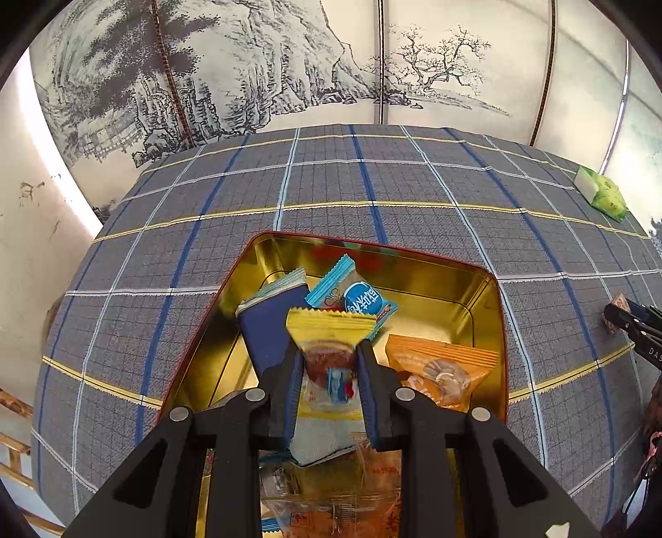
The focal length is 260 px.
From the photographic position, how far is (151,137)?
468mm

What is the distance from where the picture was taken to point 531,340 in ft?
0.530

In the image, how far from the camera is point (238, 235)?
0.253 metres

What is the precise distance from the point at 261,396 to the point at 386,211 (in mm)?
236

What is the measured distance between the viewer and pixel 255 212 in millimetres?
274

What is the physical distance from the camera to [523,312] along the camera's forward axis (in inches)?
7.01

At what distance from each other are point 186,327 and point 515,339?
27.6 centimetres

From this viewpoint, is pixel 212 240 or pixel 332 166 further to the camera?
pixel 332 166

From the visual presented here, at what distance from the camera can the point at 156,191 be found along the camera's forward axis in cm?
34.8

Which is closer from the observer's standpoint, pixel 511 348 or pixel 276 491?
pixel 276 491

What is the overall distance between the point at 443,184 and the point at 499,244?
0.115 meters

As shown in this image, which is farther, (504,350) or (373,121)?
(373,121)

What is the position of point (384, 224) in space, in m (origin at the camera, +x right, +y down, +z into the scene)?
(0.055, -0.057, 0.248)

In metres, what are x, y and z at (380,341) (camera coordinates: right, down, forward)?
(0.036, 0.042, 0.176)

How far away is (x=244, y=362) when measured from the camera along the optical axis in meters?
0.170

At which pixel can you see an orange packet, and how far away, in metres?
[439,368], 0.123 metres

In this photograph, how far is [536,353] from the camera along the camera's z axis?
15.4cm

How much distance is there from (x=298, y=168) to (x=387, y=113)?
1.238 ft

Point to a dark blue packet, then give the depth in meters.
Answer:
(264,331), 0.153 meters

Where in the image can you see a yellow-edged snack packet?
(329, 331)

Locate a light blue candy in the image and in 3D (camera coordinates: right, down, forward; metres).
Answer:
[356, 296], at (0.016, 0.009, 0.152)

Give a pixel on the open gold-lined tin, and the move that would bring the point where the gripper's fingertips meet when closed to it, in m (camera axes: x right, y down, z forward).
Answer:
(414,265), offset (0.058, -0.046, 0.036)
